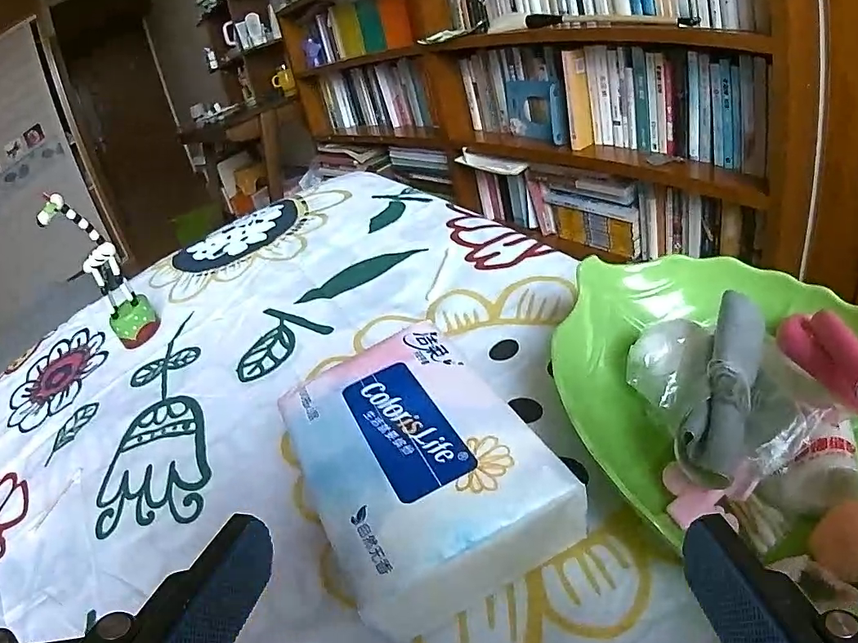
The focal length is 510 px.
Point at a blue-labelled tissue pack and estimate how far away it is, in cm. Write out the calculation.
Location: (429, 475)
Endpoints: (324, 530), (524, 423)
Size in the image = sqrt((524 - 324)**2 + (530 - 423)**2) = 227 px
Real size ~ 8.6 cm
Depth = focal length * real size / size in the image = 510 * 8.6 / 227 = 19.3 cm
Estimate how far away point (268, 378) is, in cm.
31.6
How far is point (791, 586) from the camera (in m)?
0.076
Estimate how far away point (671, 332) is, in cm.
22.9
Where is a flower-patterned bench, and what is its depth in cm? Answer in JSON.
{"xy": [69, 451], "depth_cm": 29.1}
